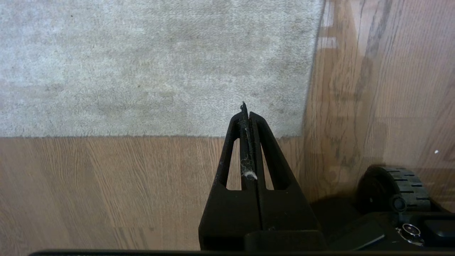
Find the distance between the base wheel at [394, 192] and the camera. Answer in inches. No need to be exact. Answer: 17 inches
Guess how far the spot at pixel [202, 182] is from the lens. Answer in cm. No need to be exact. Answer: 56 centimeters
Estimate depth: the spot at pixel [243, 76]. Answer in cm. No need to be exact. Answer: 44 centimeters
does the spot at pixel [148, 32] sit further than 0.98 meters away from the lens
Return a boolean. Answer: false
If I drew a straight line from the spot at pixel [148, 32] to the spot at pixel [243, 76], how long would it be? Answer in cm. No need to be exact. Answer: 19 centimeters
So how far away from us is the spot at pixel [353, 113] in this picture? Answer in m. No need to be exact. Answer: 0.48 meters
